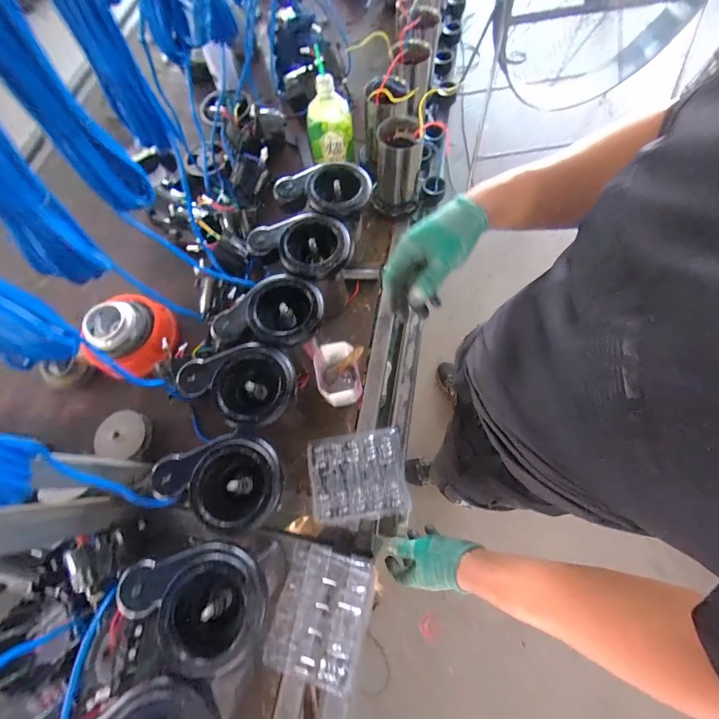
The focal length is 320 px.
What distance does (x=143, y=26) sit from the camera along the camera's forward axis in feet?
1.488

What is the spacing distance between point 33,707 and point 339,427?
1.992ft

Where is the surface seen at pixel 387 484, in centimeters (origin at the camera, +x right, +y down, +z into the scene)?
(4.7, 21.2, 54.6)

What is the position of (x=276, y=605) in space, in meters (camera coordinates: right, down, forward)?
(-0.127, 0.378, 0.496)

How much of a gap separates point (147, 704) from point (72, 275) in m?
0.463

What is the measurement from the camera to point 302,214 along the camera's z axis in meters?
0.547

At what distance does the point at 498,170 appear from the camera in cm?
158.7

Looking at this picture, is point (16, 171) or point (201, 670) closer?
point (16, 171)

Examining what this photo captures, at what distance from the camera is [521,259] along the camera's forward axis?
1231 millimetres

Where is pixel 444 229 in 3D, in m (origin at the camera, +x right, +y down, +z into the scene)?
(0.099, -0.151, 0.377)

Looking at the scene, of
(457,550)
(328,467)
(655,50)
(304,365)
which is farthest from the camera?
(655,50)

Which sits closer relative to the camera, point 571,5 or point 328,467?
point 328,467

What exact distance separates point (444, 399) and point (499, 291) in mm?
487

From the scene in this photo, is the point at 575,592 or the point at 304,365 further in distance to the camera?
the point at 304,365

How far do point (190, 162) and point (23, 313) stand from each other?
71.1cm

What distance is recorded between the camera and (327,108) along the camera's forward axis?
66.7 centimetres

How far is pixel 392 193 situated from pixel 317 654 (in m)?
0.860

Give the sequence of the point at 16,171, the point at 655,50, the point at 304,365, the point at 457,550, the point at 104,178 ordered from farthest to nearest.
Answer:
the point at 655,50
the point at 304,365
the point at 457,550
the point at 104,178
the point at 16,171

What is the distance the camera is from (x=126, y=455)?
57.0 centimetres

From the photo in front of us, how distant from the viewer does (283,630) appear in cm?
49.1

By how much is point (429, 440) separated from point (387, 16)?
4.811 feet

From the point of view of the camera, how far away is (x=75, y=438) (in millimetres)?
648

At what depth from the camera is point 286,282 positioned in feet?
1.644
